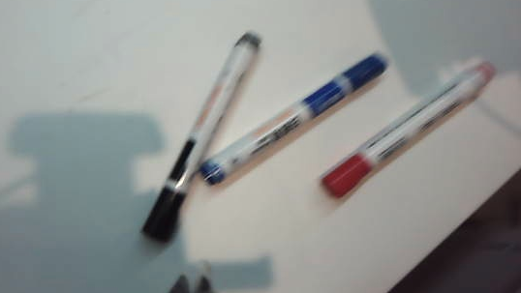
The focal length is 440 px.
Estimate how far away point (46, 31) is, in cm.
28.2
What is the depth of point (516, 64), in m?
0.322
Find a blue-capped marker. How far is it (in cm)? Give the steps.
Position in the image: (236, 155)
Edge pixels: (204, 177), (383, 58)
Apparent size = sqrt((383 - 204)**2 + (177 - 58)**2) = 215 px
Actual size ~ 14.4 cm
Depth = focal length * actual size / apparent size = 440 * 14.4 / 215 = 29.5 cm
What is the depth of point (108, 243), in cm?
26.8
